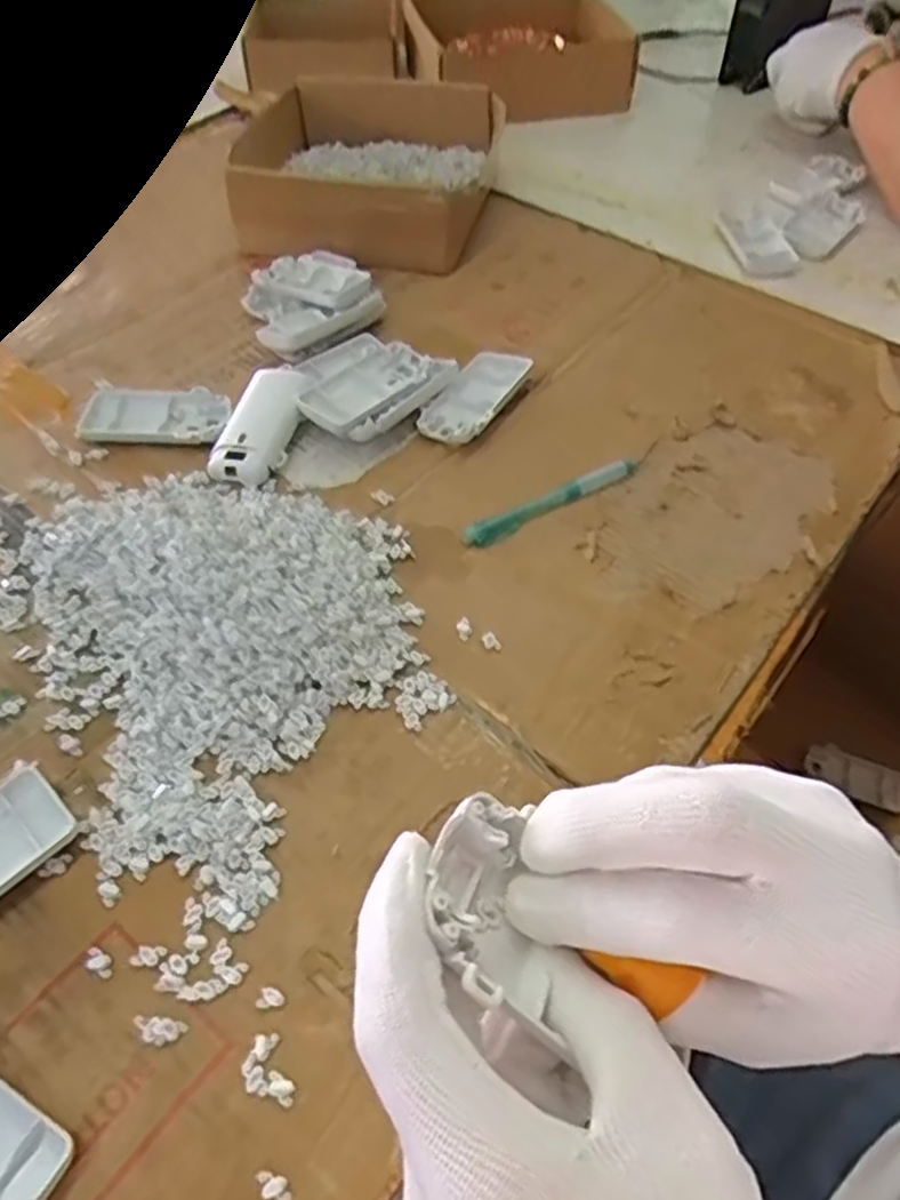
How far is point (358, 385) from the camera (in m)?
0.559
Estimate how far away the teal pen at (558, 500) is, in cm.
52.3
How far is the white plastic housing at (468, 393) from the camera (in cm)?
57.9
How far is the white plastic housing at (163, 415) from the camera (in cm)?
56.1
